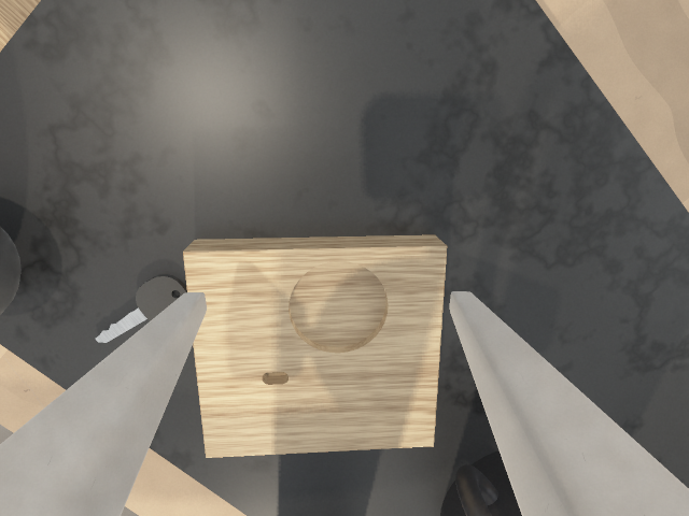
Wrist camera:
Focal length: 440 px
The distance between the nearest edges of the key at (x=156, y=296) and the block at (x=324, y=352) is 4 millimetres.
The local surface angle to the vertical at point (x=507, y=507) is 1 degree.
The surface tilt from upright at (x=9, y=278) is 2 degrees.
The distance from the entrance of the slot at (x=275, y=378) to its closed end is 8 millimetres.
